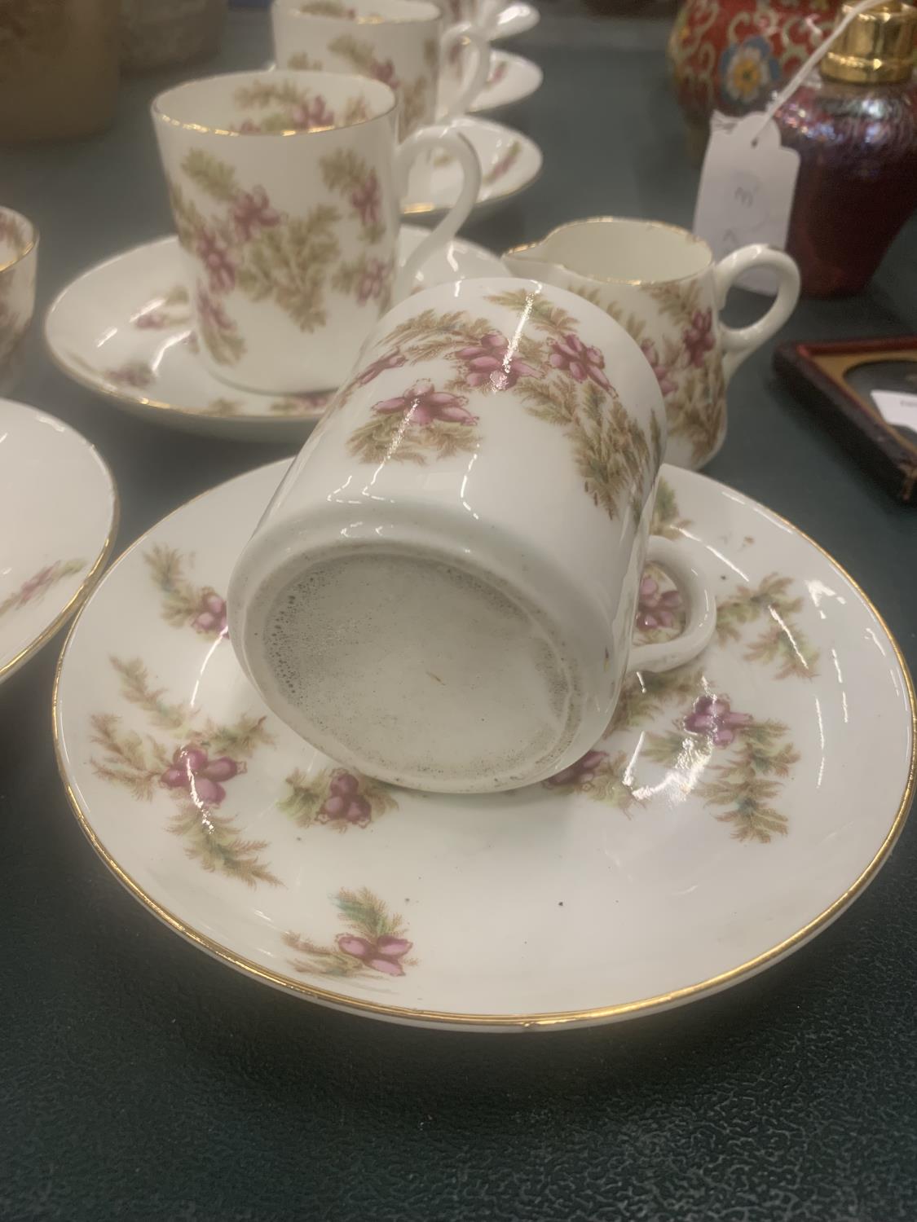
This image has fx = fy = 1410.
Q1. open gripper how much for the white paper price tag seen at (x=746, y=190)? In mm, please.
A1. 28 millimeters

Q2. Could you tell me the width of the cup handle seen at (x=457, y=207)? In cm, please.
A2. 2.0 centimeters

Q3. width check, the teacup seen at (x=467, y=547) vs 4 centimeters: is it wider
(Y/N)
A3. Y

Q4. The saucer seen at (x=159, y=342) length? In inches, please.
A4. 4.7 inches

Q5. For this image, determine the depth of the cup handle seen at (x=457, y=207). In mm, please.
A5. 371 millimeters

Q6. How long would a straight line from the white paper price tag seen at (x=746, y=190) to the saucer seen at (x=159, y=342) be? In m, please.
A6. 0.173 meters

